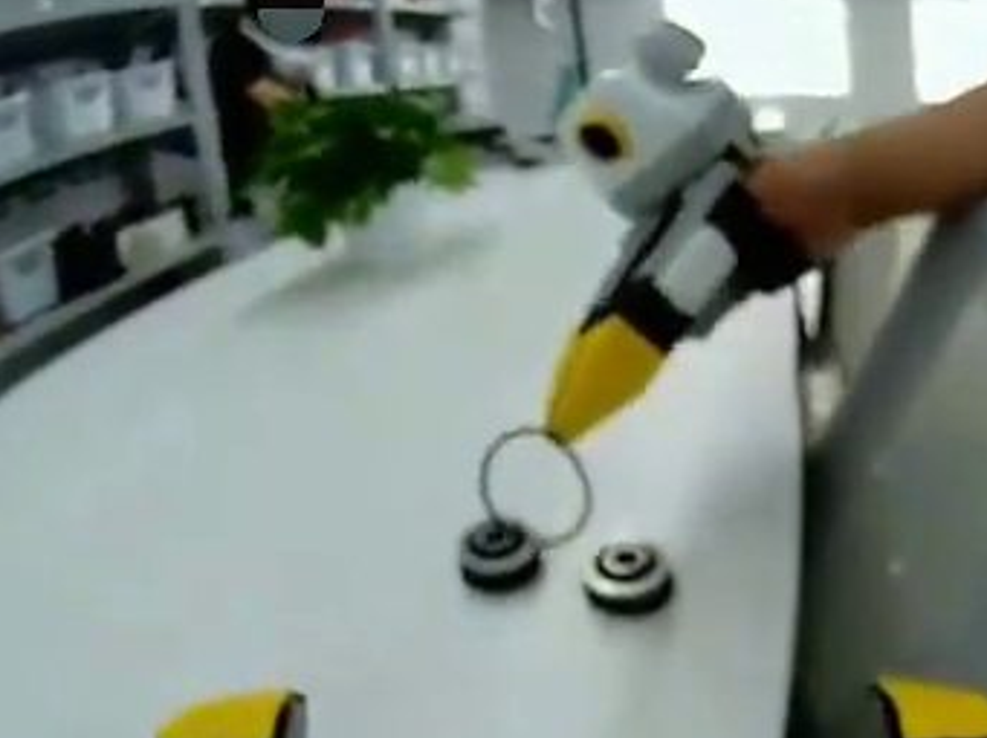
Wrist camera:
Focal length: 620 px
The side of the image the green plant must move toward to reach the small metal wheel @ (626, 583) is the right.
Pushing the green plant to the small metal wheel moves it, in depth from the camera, closer
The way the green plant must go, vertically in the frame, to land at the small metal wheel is down.
